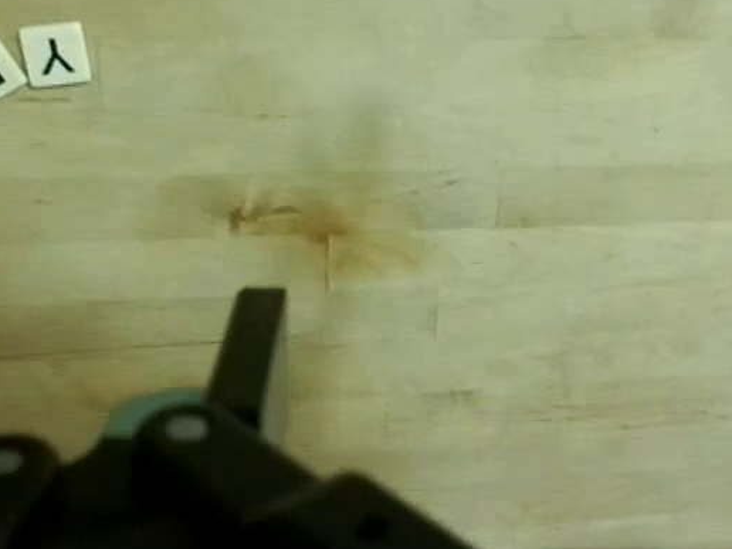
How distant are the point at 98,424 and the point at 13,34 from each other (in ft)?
0.49

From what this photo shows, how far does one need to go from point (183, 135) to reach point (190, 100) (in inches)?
0.49

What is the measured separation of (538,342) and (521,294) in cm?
2.4

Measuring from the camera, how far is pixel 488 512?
0.44 m

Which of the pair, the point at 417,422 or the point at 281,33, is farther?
the point at 417,422

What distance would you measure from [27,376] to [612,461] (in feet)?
0.77

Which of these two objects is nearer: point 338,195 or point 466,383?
point 338,195

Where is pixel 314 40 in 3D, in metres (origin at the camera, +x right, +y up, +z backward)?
(-0.017, 0.076, -0.333)

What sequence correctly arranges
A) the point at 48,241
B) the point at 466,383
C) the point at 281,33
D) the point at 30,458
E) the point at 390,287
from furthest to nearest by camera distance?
the point at 466,383, the point at 390,287, the point at 48,241, the point at 281,33, the point at 30,458

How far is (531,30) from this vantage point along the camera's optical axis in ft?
1.12

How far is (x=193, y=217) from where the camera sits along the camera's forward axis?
356 mm

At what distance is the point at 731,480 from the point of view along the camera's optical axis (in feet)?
1.49

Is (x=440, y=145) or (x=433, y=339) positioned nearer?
(x=440, y=145)

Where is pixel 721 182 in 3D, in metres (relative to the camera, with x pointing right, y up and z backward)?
(0.131, 0.034, -0.382)

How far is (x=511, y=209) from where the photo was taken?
0.37 m

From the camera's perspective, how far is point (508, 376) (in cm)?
40.9

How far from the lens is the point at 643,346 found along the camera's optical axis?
1.353 feet

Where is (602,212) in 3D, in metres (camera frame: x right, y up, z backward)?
(0.086, 0.023, -0.381)

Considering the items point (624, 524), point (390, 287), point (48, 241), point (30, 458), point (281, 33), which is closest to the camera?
point (30, 458)

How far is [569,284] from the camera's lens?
39.3cm

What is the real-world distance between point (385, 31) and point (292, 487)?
0.833 feet

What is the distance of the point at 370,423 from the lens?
16.11 inches

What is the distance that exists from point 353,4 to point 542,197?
0.10 meters
